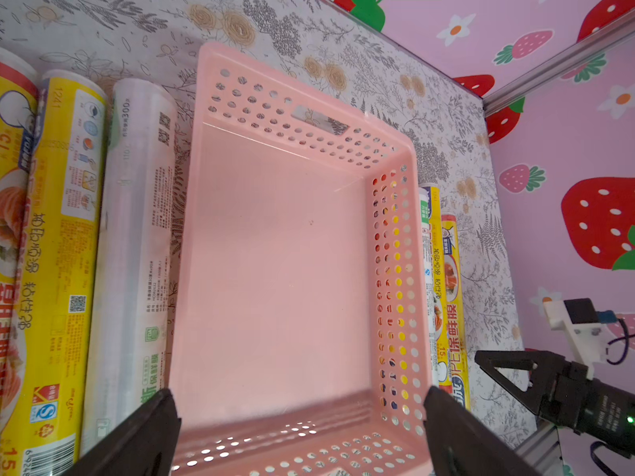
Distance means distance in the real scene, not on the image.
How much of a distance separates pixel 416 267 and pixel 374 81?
0.30 meters

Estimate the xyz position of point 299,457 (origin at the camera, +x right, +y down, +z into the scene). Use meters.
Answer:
(-0.018, 0.195, 0.245)

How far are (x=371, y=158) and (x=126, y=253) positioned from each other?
0.28 m

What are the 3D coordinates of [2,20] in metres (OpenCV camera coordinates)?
(-0.242, -0.157, 0.198)

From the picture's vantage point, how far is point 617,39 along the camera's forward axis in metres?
0.55

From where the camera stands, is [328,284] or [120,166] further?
[328,284]

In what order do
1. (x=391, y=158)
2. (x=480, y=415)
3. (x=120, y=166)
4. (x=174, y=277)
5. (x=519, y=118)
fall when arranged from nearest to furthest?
(x=120, y=166), (x=174, y=277), (x=391, y=158), (x=480, y=415), (x=519, y=118)

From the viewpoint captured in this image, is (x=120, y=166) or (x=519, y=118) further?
(x=519, y=118)

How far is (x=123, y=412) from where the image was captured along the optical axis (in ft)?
0.53

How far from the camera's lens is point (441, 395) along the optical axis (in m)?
0.09

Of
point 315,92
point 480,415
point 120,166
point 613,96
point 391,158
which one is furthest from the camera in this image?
point 613,96

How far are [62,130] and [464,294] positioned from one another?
556 millimetres

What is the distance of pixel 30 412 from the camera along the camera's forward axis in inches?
5.69

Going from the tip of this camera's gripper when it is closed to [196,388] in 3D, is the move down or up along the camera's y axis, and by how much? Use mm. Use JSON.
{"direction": "down", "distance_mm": 70}

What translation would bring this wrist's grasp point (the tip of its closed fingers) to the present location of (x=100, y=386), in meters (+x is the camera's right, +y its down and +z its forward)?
(-0.138, 0.037, 0.070)

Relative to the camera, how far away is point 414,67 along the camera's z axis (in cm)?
52.3

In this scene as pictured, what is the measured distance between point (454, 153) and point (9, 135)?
2.023 feet

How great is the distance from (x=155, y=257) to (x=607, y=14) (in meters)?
0.84

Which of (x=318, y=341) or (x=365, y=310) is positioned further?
(x=365, y=310)

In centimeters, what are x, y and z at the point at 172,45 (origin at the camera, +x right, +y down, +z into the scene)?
(-14.8, -18.2, 26.9)

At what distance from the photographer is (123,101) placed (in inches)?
7.77

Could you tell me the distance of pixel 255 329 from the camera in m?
0.26

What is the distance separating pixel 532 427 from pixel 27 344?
75.5 cm

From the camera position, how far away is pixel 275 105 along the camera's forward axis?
0.26 meters

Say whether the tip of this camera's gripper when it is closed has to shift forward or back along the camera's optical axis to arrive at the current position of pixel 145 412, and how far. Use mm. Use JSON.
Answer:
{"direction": "back", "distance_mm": 19}

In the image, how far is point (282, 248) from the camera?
0.29 metres

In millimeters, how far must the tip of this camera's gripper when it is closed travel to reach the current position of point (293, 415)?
210
